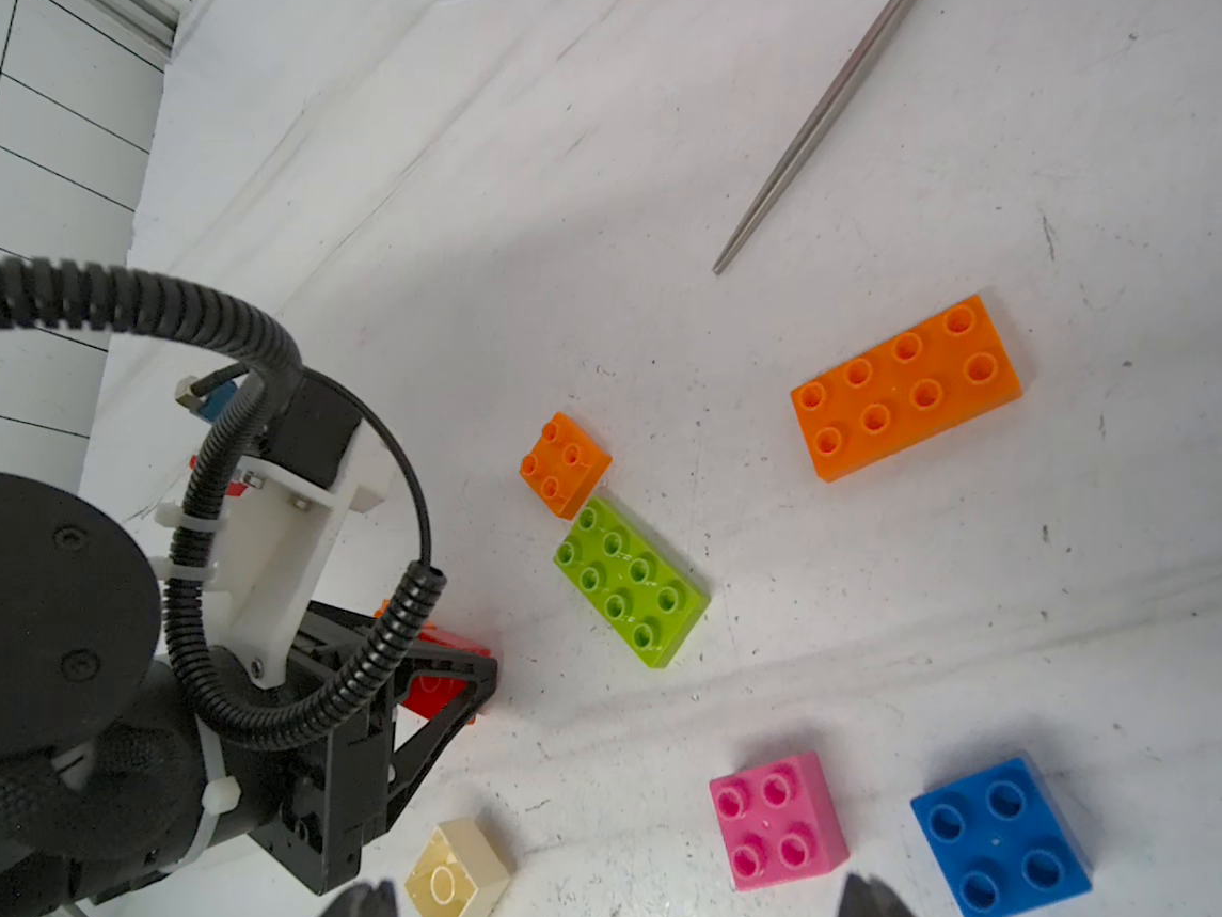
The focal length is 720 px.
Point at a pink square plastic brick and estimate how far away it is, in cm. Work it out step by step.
Position in the image: (782, 831)
Endpoints: (725, 839), (834, 808)
Span in pixels = sqrt((834 - 725)^2 + (839 - 808)^2) = 113 px
Real span: about 3.5 cm
Distance = focal length * real span / span in pixels = 720 * 3.5 / 113 = 22.3 cm
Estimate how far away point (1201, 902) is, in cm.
17.6
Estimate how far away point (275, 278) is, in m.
0.493
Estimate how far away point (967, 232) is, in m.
0.236
